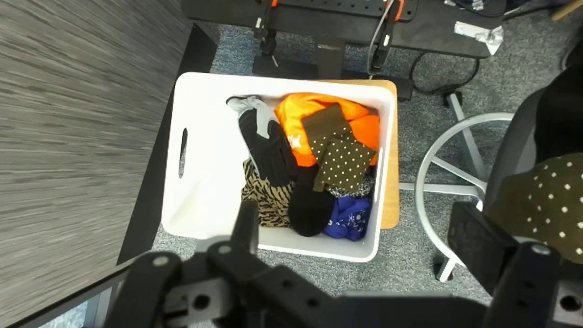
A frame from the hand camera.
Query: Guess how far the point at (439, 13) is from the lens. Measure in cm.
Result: ~66.3 cm
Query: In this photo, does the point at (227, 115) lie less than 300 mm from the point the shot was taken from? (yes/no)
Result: No
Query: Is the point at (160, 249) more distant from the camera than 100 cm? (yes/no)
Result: Yes
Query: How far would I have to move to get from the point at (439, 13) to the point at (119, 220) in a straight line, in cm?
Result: ~111.1 cm
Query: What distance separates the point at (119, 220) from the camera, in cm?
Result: ~120.4 cm
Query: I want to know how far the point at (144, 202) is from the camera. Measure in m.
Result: ~1.331 m
